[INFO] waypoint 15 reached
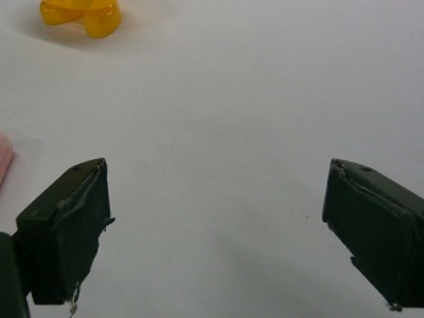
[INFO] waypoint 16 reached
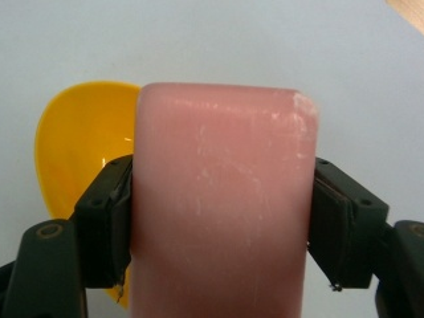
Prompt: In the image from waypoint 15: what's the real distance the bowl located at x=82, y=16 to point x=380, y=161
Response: 27.2 cm

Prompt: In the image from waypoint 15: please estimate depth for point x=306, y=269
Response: 14.4 cm

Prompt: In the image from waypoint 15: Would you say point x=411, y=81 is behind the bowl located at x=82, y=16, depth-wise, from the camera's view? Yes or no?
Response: No

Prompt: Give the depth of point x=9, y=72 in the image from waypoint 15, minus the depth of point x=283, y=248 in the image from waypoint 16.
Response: 16.7 cm

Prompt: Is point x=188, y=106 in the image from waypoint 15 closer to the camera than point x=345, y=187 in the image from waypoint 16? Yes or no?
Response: No

